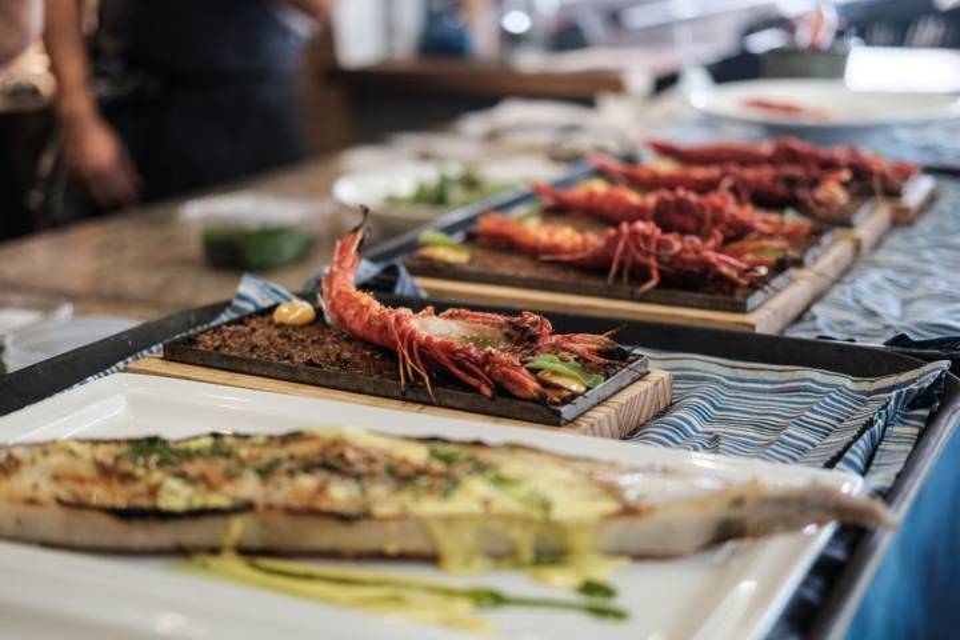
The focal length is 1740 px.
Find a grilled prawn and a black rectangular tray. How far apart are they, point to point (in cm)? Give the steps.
Grilled prawn: at (456, 336), depth ≈ 80.1 cm
Black rectangular tray: at (408, 392), depth ≈ 76.6 cm
Gap across the image ≈ 3.2 cm
Depth gap = 80.1 − 76.6 = 3.5 cm
Straight-line distance = √(gap across the image² + depth gap²) = √(3.2² + 3.5²) = 4.7 cm
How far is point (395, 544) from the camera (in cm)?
63.0
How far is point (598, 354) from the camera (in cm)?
78.9
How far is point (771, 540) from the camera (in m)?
0.63
